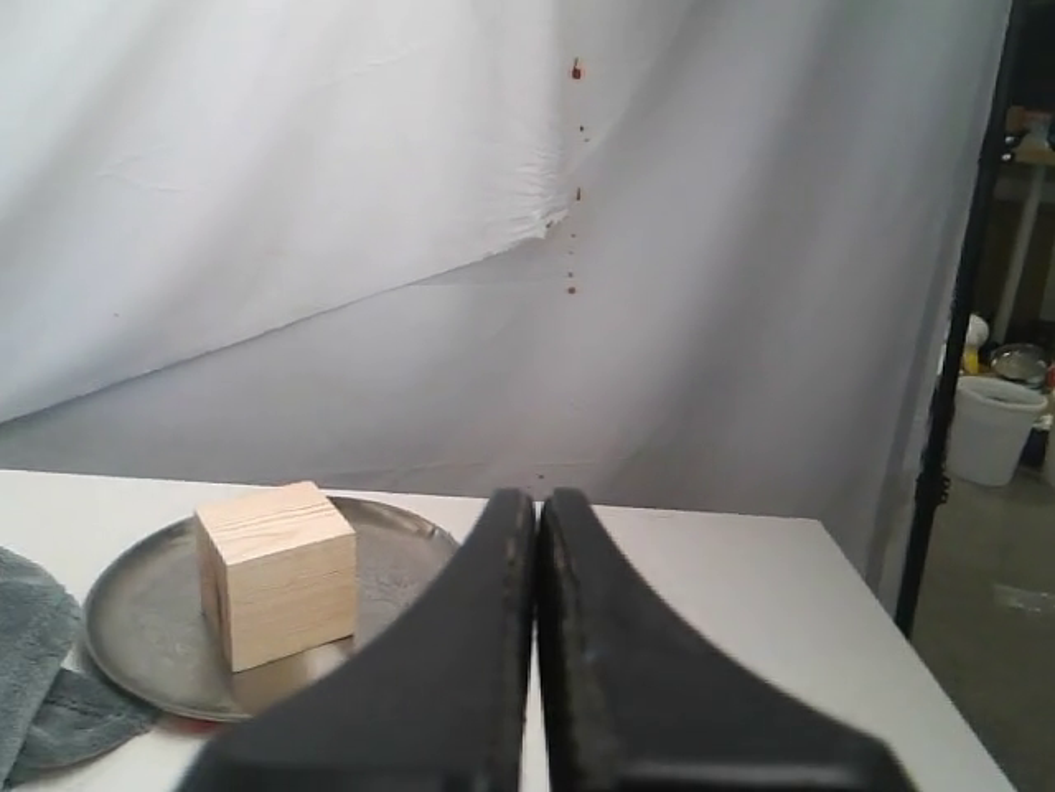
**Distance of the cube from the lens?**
It's roughly 507 mm from the lens.

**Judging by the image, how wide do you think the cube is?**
roughly 102 mm

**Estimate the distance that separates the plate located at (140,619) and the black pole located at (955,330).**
Estimated: 923 mm.

